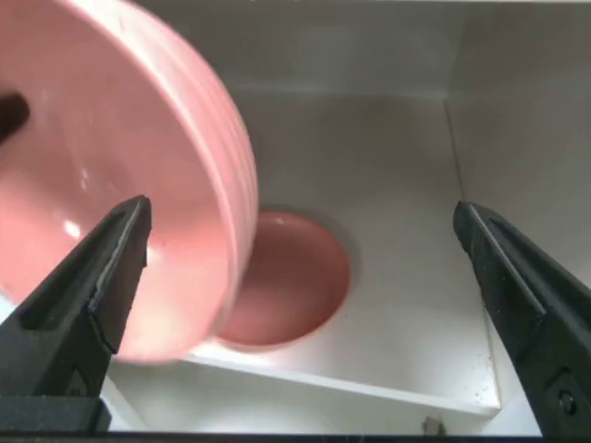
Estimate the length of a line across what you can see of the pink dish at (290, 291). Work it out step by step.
Physical span ≈ 13.9 cm
Edges: (271, 348), (314, 221)
Span in pixels = sqrt((314 - 271)^2 + (348 - 221)^2) = 134 px
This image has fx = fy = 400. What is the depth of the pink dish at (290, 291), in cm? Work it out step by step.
Depth = focal length * physical span / span in pixels = 400 * 13.9 / 134 = 41.5 cm
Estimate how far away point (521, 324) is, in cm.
9.0
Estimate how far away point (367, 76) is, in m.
0.663
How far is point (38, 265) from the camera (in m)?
0.191
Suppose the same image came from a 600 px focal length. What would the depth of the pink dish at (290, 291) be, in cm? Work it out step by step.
Depth = focal length * physical span / span in pixels = 600 * 13.9 / 134 = 62.2 cm
